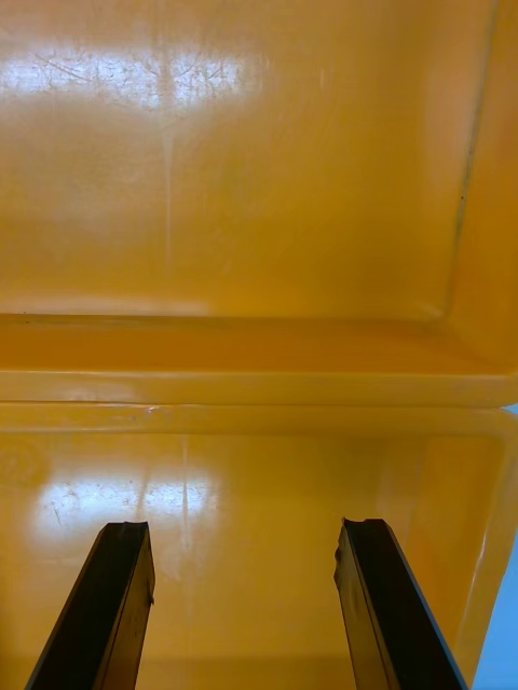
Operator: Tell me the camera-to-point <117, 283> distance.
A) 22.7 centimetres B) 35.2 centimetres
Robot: A
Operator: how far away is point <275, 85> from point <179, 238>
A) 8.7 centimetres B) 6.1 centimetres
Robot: A
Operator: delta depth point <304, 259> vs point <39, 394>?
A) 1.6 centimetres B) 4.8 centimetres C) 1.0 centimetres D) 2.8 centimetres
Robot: B
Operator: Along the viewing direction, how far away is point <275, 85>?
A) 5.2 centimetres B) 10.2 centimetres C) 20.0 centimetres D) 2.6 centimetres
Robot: C
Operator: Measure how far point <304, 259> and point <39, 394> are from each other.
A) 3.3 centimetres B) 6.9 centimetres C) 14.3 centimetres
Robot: C
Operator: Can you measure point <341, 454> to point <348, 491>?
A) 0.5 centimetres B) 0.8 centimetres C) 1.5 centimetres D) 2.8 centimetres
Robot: D
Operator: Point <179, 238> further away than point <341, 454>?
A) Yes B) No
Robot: B
